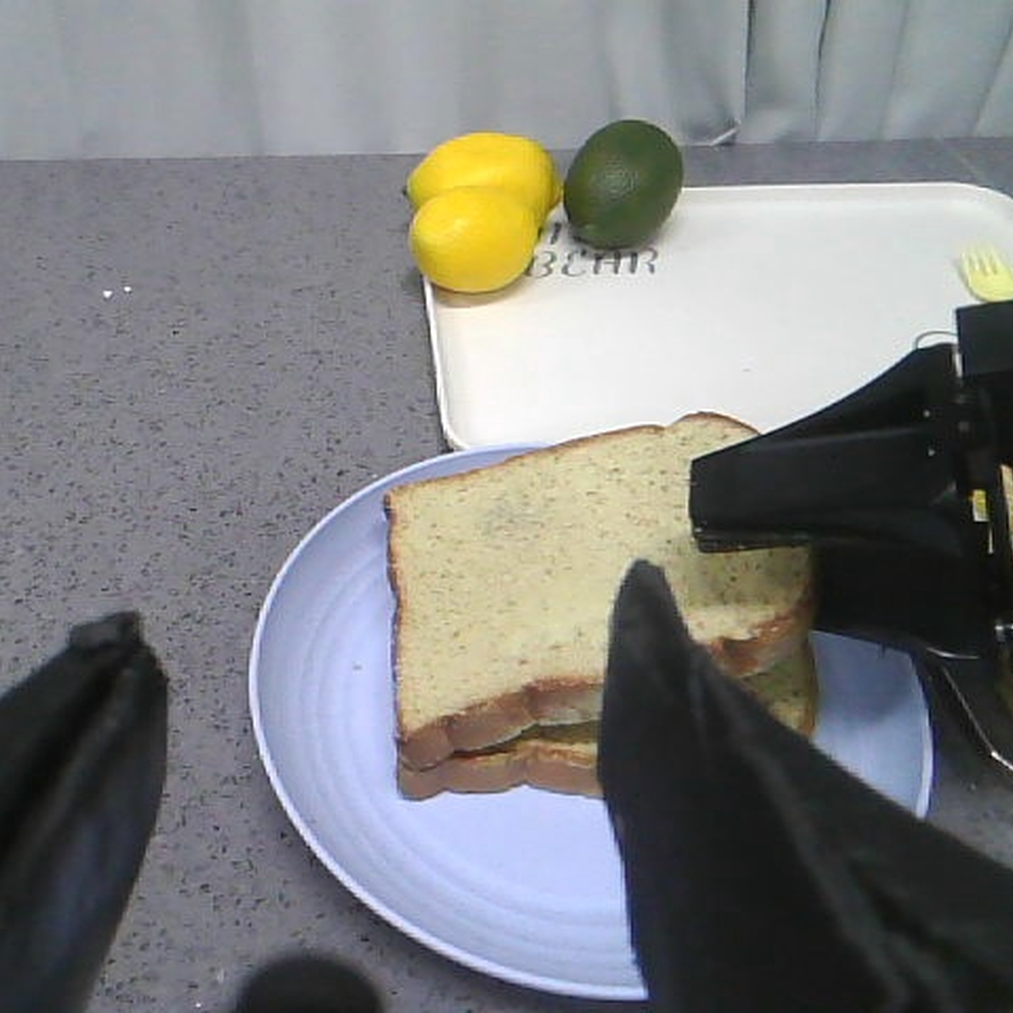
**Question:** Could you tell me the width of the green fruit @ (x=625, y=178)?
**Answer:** 6.4 centimetres

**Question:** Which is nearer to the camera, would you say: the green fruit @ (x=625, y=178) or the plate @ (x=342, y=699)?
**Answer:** the plate

